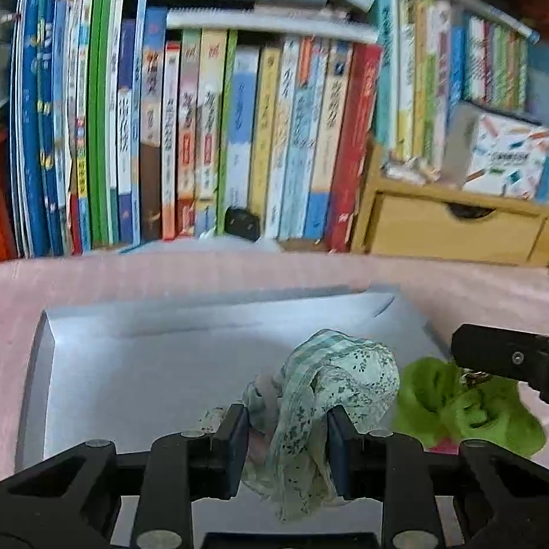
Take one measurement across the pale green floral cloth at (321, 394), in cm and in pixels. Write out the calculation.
Actual span ≈ 6.6 cm
Edge pixels: (259, 494), (358, 337)
Apparent span = √((358 - 259)² + (494 - 337)²) = 186 px
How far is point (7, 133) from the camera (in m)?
0.32
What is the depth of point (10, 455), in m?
0.22
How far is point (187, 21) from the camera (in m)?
0.32
